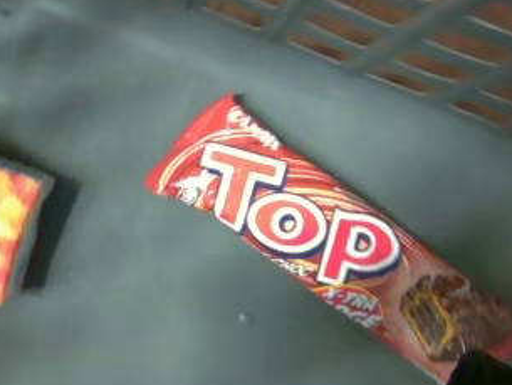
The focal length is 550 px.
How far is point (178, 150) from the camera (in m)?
0.229
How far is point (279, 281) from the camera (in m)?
0.241
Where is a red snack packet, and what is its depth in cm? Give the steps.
Location: (230, 170)
Endpoints: (317, 294), (377, 213)
Apparent size = sqrt((377 - 317)**2 + (294 - 213)**2) = 101 px
Physical size ~ 4.2 cm
Distance = focal length * physical size / apparent size = 550 * 4.2 / 101 = 22.9 cm
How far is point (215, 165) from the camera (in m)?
0.220
